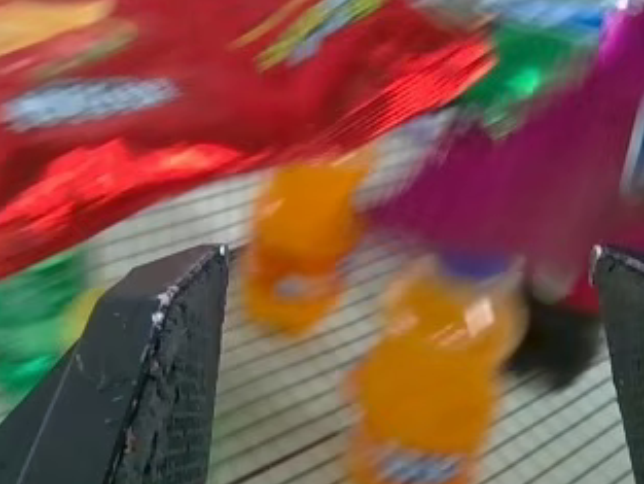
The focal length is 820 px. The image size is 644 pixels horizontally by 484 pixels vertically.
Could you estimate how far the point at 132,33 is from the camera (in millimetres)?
211

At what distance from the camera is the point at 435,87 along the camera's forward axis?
0.21 meters

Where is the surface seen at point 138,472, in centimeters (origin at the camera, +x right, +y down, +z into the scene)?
(-1.5, 1.9, 6.6)

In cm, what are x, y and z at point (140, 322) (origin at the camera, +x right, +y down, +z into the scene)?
(-1.6, 0.7, 7.5)

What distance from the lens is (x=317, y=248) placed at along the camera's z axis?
1.347 feet

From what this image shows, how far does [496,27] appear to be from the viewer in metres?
0.25

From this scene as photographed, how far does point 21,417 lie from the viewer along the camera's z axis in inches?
2.67

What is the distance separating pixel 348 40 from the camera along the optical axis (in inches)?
8.57

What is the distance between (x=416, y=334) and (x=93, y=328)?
243 millimetres

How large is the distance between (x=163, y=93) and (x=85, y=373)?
0.449 ft

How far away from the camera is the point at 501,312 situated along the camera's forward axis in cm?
31.2

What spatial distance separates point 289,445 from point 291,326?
2.70 inches

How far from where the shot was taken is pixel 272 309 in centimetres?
43.5

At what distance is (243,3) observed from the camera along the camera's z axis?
0.753 feet

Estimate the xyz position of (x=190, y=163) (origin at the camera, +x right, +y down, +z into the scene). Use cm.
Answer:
(-3.0, -1.8, 18.8)
